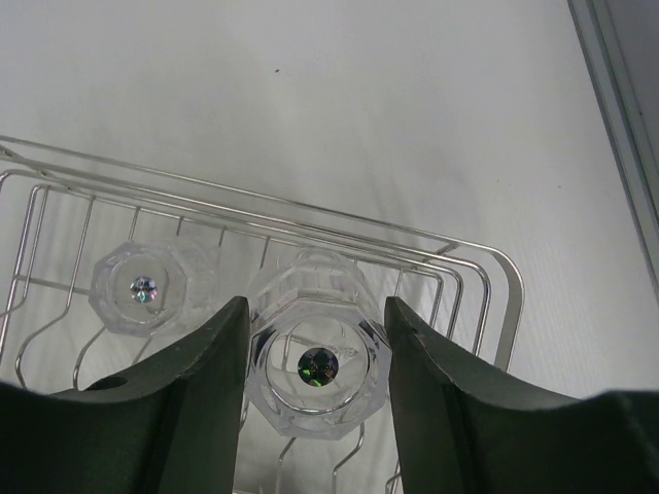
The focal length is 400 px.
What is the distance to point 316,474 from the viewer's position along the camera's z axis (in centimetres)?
29.2

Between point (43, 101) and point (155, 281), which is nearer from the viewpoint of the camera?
point (155, 281)

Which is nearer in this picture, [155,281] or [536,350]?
[155,281]

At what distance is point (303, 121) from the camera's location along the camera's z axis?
0.290 metres

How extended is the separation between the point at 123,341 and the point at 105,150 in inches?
5.46

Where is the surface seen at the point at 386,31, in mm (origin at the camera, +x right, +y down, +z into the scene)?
(41, -159, 290)

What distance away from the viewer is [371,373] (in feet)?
0.434

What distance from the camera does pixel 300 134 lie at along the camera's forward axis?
290 mm

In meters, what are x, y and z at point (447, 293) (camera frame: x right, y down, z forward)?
(0.085, 0.031, 0.290)

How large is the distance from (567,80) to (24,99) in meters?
0.396

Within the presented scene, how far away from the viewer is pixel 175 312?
19.6 centimetres

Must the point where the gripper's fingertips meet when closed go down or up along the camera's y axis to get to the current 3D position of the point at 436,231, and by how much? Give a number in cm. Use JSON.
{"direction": "up", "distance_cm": 3.4}

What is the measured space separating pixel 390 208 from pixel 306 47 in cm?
13.1

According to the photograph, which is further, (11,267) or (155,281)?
(11,267)

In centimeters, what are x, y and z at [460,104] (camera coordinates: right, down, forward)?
(9.5, -10.6, 29.1)

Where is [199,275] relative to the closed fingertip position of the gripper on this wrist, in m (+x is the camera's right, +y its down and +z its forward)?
(-0.064, -0.007, 0.062)

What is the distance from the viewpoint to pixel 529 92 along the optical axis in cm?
29.1

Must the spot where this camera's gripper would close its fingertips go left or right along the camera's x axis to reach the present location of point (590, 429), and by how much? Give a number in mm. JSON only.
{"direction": "right", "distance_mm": 28}

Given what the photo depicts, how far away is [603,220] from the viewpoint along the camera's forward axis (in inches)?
11.53

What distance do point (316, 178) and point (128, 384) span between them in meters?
0.232

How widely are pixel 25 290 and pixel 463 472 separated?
33.0 cm

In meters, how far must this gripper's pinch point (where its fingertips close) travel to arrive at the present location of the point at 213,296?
0.153

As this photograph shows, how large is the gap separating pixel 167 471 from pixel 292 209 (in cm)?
23.6

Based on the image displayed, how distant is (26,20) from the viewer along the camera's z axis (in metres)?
0.290

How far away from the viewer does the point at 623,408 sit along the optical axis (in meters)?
0.034
